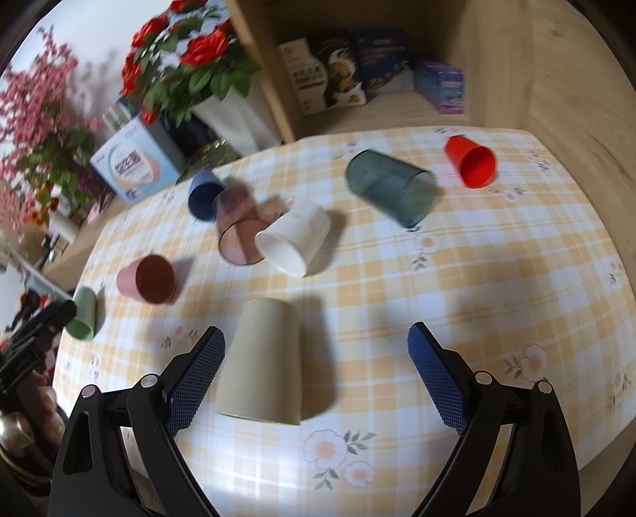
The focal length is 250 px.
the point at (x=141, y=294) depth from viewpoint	265 mm
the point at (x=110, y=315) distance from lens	339 mm
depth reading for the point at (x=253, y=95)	370 mm
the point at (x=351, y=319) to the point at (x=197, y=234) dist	288 mm
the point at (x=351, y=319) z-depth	230 mm
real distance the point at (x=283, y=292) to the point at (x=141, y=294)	194 mm
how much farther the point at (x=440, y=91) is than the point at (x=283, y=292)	130 mm
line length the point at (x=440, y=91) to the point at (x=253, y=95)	404 mm
